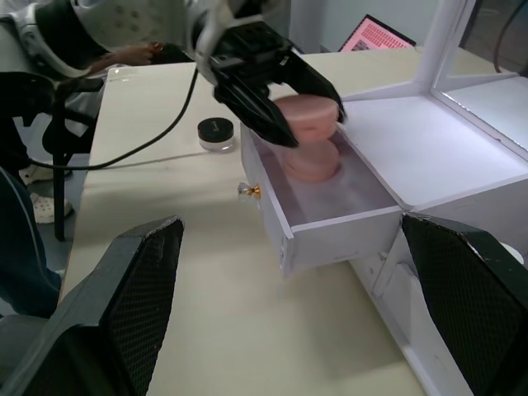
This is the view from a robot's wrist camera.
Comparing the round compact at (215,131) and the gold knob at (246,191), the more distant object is the round compact.
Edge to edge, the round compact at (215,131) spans 2.0 inches.
